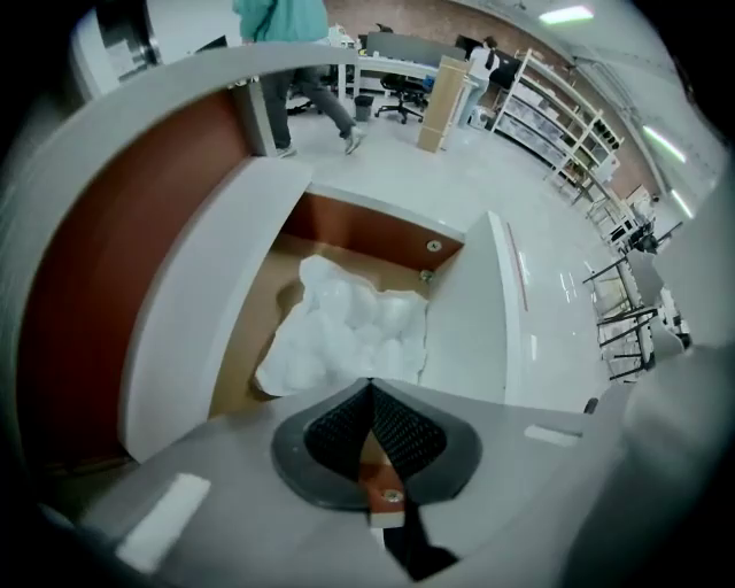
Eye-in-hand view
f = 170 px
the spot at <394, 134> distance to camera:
57.6 in
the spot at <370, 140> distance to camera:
53.6 in
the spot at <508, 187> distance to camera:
52.7 in
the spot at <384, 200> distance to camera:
40.7 in
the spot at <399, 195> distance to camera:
42.0 in
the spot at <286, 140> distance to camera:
38.5 in
